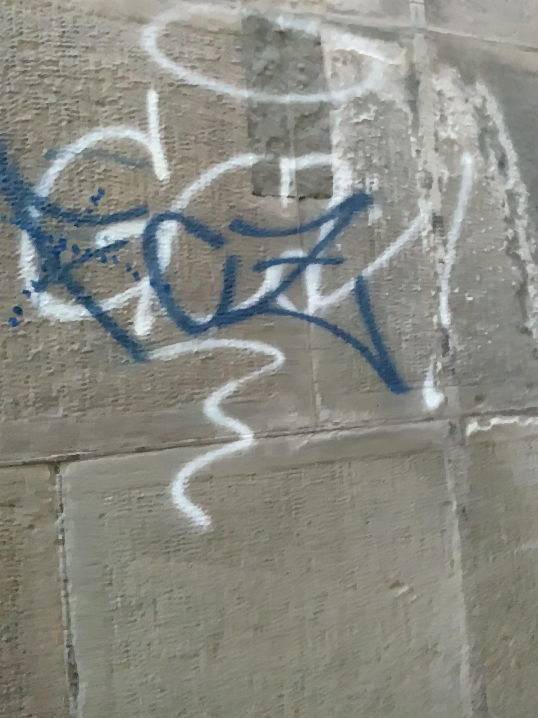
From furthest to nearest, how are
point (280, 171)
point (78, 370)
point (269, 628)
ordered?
point (280, 171) > point (269, 628) > point (78, 370)

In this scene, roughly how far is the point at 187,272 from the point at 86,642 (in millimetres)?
691

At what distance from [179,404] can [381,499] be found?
0.47m

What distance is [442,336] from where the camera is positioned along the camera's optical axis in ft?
4.41

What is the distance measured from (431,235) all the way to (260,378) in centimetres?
53

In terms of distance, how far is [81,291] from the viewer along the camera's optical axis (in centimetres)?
109

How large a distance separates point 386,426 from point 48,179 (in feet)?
2.72

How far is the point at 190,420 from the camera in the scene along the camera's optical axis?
1.14 meters

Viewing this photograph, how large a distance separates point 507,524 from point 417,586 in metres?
0.26

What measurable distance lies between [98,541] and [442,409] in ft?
2.53

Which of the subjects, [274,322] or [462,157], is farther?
[462,157]

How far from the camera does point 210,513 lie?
113cm

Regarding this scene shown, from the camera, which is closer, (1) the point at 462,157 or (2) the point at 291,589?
(2) the point at 291,589

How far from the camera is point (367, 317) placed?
1.28 metres

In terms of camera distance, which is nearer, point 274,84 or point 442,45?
point 274,84

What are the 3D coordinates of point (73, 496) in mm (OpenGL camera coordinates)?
(-346, -258, -1058)

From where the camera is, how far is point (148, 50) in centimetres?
116

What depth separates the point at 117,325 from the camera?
1.10 metres

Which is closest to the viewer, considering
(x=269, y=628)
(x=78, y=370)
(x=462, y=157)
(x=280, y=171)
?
(x=78, y=370)

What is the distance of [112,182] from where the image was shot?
3.68 ft

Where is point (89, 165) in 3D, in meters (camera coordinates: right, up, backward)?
(-0.33, 0.35, -1.11)

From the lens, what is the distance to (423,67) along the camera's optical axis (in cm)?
139

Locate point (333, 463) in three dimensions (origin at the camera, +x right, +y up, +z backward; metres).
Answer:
(0.14, -0.23, -1.22)
